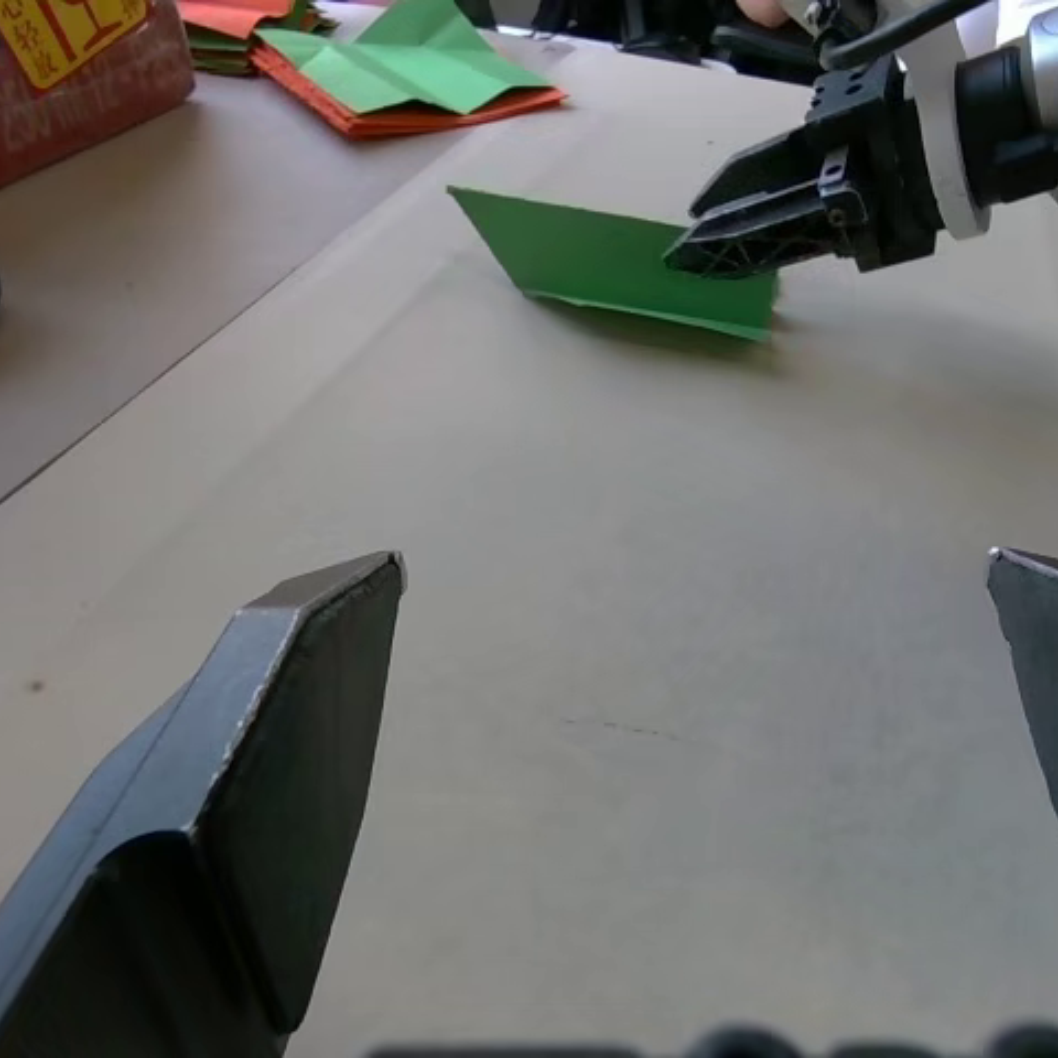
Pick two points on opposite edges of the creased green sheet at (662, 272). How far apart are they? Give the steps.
True size ~ 12.1 cm
Endpoints: (483, 237), (775, 294)
Apparent size = sqrt((775 - 483)**2 + (294 - 237)**2) = 298 px
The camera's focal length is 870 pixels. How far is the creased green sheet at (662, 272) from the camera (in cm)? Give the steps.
Distance = focal length * true size / apparent size = 870 * 12.1 / 298 = 35.3 cm
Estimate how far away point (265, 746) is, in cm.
6.5
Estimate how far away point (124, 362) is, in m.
0.309
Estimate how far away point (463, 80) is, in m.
0.528
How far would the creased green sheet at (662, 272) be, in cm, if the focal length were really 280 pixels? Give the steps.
Distance = focal length * true size / apparent size = 280 * 12.1 / 298 = 11.4 cm
